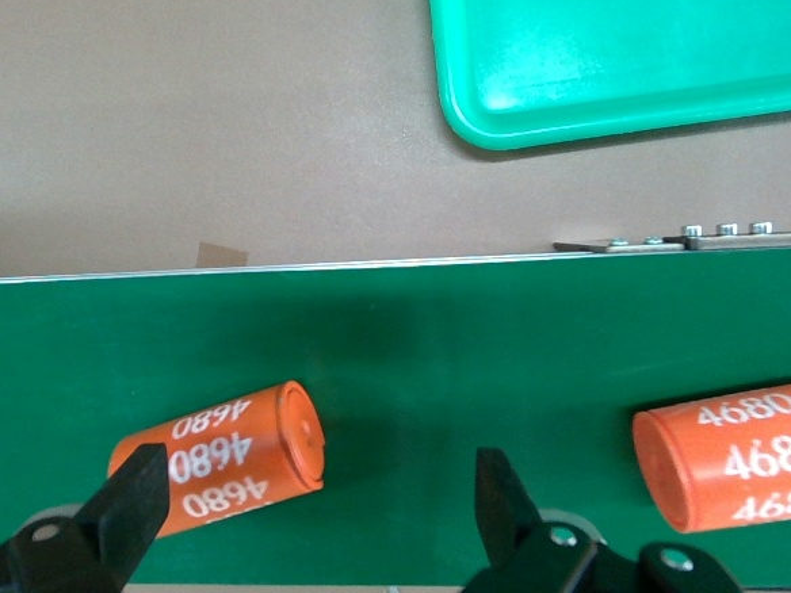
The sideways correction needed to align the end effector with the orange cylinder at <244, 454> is 34 millimeters left.
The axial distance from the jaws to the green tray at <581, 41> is 132 millimeters.
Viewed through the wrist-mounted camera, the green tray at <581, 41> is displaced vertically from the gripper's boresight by 167 millimeters up.
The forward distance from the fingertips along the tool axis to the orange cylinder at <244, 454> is 36 millimeters.
